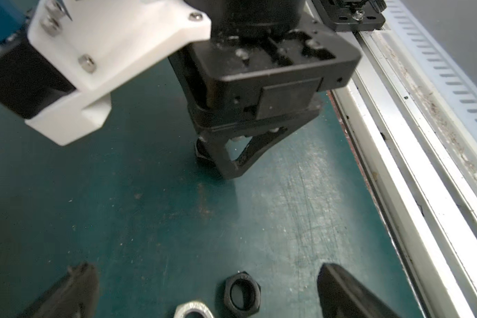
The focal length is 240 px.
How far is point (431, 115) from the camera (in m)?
0.21
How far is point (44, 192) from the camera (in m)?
0.17
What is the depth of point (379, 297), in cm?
14.4
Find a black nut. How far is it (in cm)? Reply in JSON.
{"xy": [240, 279], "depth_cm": 13.9}
